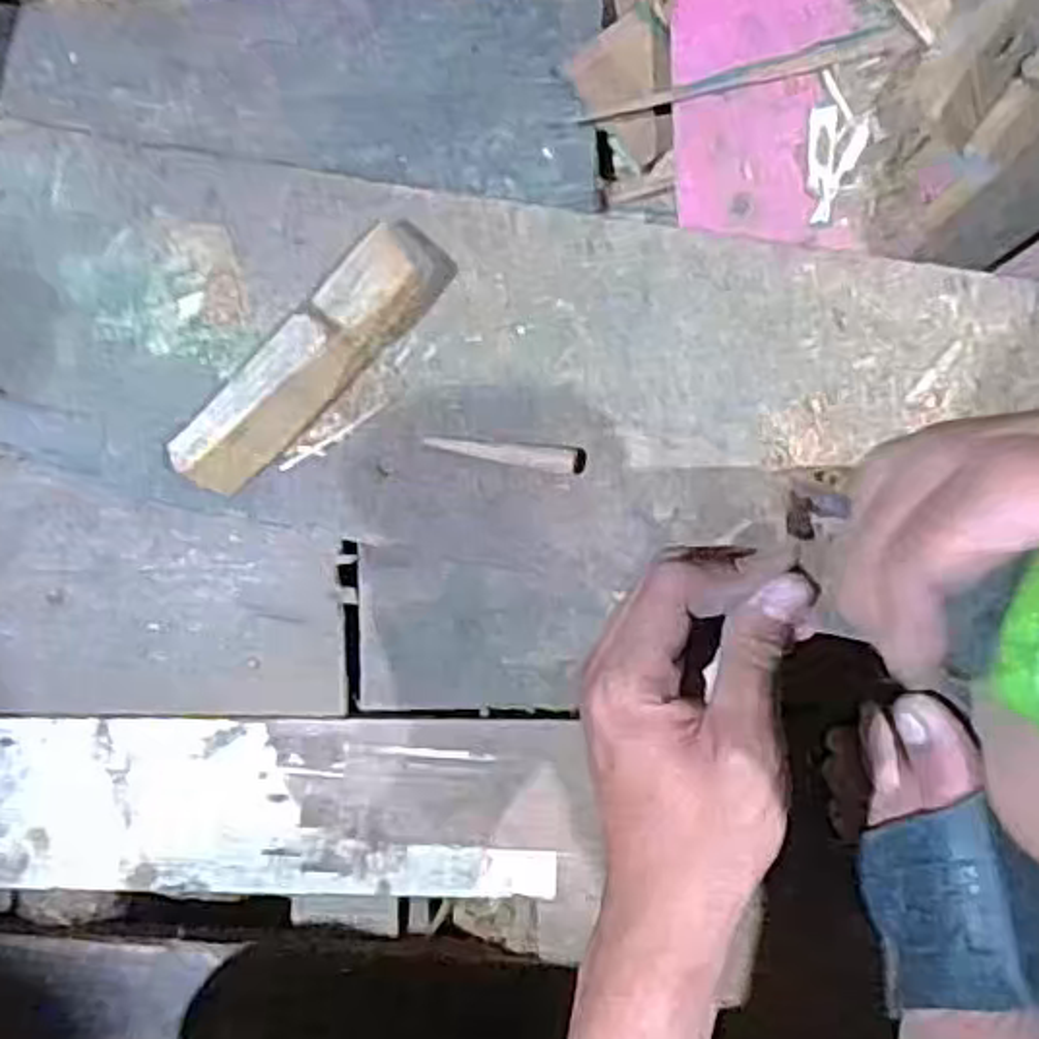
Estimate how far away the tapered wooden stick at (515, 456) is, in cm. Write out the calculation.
Edge pixels: (424, 445), (587, 458)
True span ≈ 6.3 cm
Apparent span = √((587 − 424)² + (458 − 445)²) = 164 px
Focal length ≈ 1070 px
Distance = focal length × true span ÷ apparent span = 1070 × 6.3 ÷ 164 = 41.1 cm
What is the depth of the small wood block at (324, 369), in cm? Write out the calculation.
Edge pixels: (429, 237), (197, 485)
True span ≈ 13.0 cm
Apparent span = √((429 − 197)² + (485 − 237)²) = 340 px
Distance = focal length × true span ÷ apparent span = 1070 × 13.0 ÷ 340 = 40.9 cm
